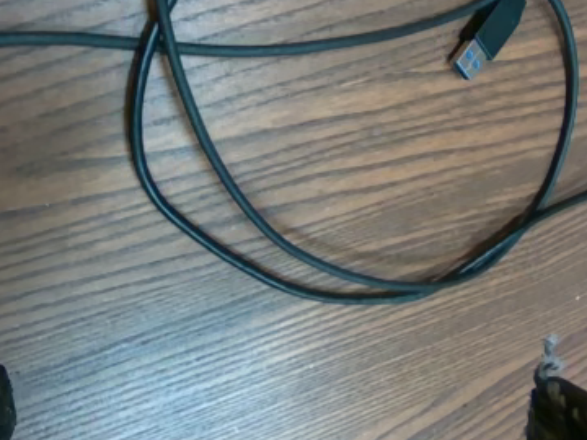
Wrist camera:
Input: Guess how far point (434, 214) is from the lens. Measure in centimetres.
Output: 24.3 cm
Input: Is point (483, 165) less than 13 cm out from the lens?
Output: No
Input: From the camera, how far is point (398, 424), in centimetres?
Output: 26.8 cm
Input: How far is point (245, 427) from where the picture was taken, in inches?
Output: 9.2 in
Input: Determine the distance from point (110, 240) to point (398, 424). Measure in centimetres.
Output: 17.1 cm
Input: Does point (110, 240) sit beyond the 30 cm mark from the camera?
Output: No
